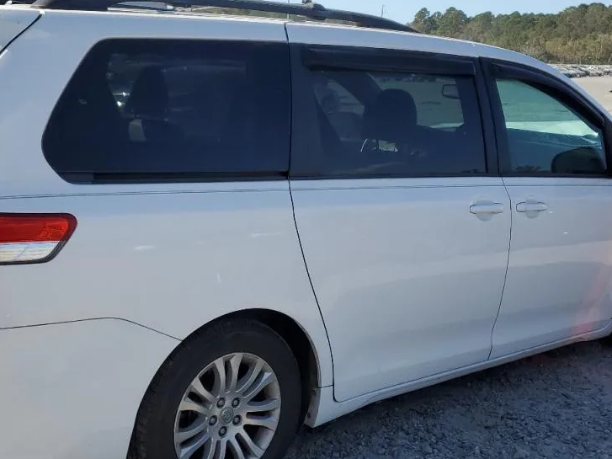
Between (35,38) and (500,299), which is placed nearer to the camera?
(35,38)

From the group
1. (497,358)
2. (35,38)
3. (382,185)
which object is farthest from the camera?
(497,358)

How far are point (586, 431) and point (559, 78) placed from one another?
6.25 feet

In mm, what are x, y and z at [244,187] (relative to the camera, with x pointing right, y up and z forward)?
(-234, 159, 3272)

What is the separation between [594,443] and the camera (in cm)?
423

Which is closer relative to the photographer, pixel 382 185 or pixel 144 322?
pixel 144 322

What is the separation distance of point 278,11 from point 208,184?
1109mm

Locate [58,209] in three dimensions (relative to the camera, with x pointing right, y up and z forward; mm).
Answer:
(-795, 65, 2746)

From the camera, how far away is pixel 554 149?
4748 mm

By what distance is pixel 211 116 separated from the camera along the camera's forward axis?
3.30 m

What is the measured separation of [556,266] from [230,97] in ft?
7.11

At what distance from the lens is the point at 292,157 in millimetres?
3470

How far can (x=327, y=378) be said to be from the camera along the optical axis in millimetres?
3642

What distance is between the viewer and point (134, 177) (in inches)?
118

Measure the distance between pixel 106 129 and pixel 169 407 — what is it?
1011mm

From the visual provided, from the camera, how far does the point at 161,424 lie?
3.07 metres

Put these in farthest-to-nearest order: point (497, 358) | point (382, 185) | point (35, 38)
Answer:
point (497, 358)
point (382, 185)
point (35, 38)

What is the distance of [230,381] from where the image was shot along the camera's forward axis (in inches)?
131

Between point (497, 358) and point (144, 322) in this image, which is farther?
point (497, 358)

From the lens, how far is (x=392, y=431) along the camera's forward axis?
421 centimetres

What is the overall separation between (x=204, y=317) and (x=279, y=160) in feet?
2.38

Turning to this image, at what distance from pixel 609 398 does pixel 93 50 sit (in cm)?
339

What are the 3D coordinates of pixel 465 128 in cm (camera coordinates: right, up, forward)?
(77, 49, 424)
